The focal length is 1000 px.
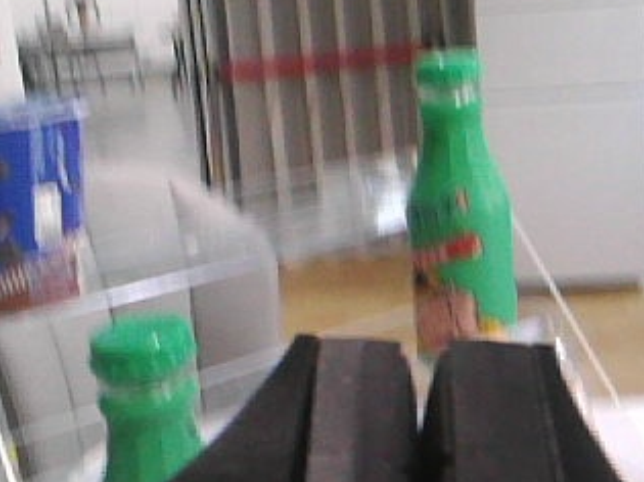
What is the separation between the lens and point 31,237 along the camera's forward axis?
1.750 feet

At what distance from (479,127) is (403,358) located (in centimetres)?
48.9

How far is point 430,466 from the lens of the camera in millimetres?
94

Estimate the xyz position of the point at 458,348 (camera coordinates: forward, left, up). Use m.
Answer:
(0.110, -0.015, -0.012)

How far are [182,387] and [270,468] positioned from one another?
1.165ft

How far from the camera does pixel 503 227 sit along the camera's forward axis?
593 mm

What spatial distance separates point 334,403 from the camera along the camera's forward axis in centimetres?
10.2

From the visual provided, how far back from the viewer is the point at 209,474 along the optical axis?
88 mm

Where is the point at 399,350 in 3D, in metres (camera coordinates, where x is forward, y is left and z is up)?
(0.114, -0.009, -0.012)

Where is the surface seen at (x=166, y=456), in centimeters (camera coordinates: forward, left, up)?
(44.0, 6.5, -9.1)

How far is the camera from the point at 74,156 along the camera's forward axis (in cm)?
53.9

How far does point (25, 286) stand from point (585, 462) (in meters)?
0.48

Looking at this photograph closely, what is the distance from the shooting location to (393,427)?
99mm

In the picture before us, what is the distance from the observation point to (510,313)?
2.010ft

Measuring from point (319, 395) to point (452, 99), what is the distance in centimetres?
48.3

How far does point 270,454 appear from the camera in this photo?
0.301ft
